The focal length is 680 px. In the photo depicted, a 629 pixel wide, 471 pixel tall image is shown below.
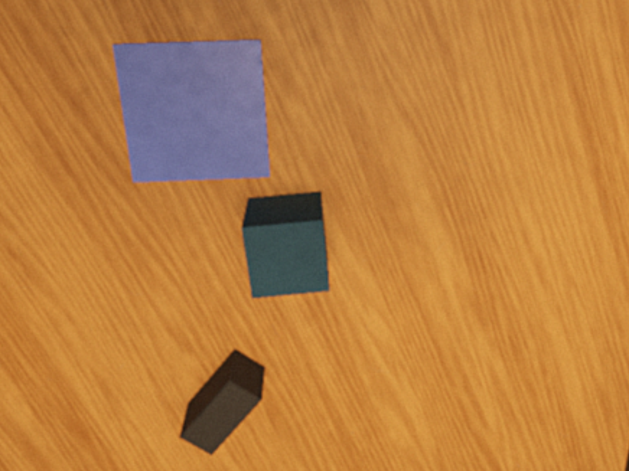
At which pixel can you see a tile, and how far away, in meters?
(194, 110), 0.319 meters

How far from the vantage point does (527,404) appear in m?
0.39

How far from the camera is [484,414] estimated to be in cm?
39.7

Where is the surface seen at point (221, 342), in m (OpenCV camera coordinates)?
(-0.049, 0.057, 0.375)

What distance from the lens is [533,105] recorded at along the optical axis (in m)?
0.32

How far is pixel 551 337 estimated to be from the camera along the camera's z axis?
1.232ft

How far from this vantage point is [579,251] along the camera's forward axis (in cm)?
35.3

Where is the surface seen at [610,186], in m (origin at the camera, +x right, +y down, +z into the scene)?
(0.150, -0.025, 0.338)

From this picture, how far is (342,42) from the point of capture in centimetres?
30.8

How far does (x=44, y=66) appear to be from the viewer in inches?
12.29

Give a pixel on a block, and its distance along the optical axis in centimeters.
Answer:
(286, 245), 31.0 centimeters

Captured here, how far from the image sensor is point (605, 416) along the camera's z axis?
39.9cm
